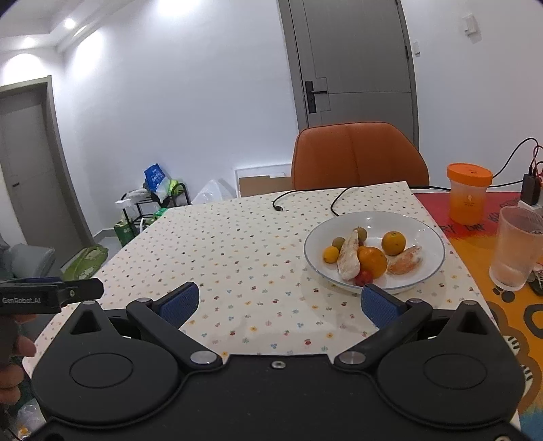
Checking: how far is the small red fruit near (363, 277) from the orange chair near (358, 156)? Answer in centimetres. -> 59.9 centimetres
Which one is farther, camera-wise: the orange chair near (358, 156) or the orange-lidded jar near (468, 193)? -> the orange chair
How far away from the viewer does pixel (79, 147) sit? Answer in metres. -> 2.029 metres
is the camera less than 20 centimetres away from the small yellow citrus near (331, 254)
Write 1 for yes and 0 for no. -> 0
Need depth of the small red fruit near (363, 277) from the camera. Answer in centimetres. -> 29.9 centimetres
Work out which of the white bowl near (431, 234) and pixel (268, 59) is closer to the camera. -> the white bowl near (431, 234)
